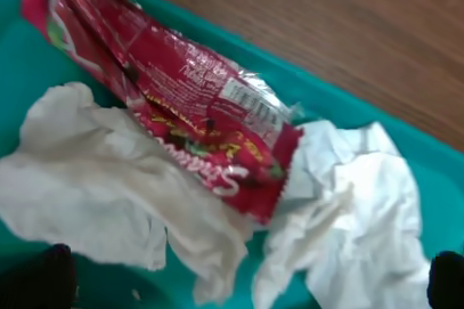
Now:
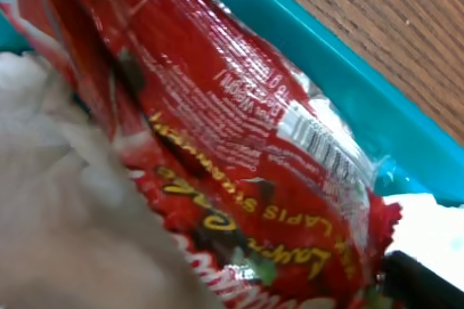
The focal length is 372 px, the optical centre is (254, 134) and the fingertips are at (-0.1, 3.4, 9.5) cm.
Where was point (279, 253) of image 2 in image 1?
[212, 146]
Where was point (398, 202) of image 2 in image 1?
[303, 126]
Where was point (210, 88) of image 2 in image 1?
[177, 76]
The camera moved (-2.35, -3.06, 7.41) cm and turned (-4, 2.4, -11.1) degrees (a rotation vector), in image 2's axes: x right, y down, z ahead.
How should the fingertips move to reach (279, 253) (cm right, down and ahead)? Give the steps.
In image 1: (212, 146)
Lens distortion: small
Without the rotation = (212, 146) rotated by (4, -2.4, 11.1) degrees = (197, 110)
Shift in y = 110 − 253 = -143 px
Pixels from centre = 110 − 134 = -24 px
Depth = (focal length × move down − pixels from centre × move ahead) ÷ shift = (372 × (-3.06) − (-24) × 7.41) ÷ (-143) = (-1138.32 − (-177.84)) ÷ (-143) = -960.48 ÷ (-143) = 6.7 cm
Right of the camera = (x − centre x) × depth ÷ focal length = (279 − 254) × 6.7 ÷ 372 = 0.5 cm
Down from the camera = (y − centre y) × depth ÷ focal length = (253 − 134) × 6.7 ÷ 372 = 2.1 cm
Offset = (right, down, depth) − fingertips = (0.5, 2.1, 6.7) − (-0.1, 3.4, 9.5) = (0.6, -1.3, -2.8) cm
Between the fingers? no
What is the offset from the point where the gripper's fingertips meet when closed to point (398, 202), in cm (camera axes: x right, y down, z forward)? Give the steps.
In image 1: (303, 126)
Lens distortion: small
Without the rotation = (303, 126) rotated by (4, -2.4, 11.1) degrees = (291, 108)
Shift in x = 291 − 398 = -107 px
Pixels from centre = 291 − 254 = 37 px
Depth = (focal length × move right − pixels from centre × move ahead) ÷ shift = (372 × (-2.35) − 37 × 7.41) ÷ (-107) = (-874.2 − 274.17) ÷ (-107) = -1148.37 ÷ (-107) = 10.7 cm
Right of the camera = (x − centre x) × depth ÷ focal length = (398 − 254) × 10.7 ÷ 372 = 4.1 cm
Down from the camera = (y − centre y) × depth ÷ focal length = (202 − 134) × 10.7 ÷ 372 = 2.0 cm
Offset = (right, down, depth) − fingertips = (4.1, 2.0, 10.7) − (-0.1, 3.4, 9.5) = (4.2, -1.4, 1.2) cm
Between the fingers? no
